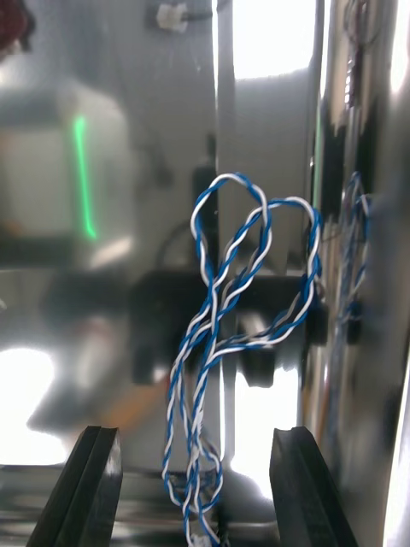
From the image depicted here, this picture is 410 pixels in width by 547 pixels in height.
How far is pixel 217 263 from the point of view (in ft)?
0.367

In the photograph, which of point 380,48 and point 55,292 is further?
point 55,292

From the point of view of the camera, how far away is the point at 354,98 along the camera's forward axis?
93mm

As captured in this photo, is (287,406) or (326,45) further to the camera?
(287,406)

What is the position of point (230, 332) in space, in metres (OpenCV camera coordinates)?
(0.011, 0.021, 0.118)

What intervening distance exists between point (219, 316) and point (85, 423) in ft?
0.232

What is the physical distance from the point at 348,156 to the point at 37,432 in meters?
0.152

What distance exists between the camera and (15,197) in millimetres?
111

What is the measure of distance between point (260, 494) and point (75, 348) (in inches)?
3.76

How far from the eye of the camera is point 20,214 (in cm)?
11.2

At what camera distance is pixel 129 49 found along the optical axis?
97mm

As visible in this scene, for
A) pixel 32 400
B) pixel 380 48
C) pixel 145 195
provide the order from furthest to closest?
pixel 32 400 > pixel 145 195 > pixel 380 48

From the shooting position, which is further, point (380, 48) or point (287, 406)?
point (287, 406)

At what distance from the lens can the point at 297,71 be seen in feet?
0.314

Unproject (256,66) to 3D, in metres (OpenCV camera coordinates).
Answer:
(0.017, -0.060, 0.096)

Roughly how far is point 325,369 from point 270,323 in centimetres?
2.6

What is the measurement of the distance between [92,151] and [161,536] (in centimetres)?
15.5

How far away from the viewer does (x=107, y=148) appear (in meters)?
0.105

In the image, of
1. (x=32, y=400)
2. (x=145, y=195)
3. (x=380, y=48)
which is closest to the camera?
(x=380, y=48)

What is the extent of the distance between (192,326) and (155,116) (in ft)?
0.224

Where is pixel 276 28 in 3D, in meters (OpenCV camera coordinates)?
(0.022, -0.068, 0.093)

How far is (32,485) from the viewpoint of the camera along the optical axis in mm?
143

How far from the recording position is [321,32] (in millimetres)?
92
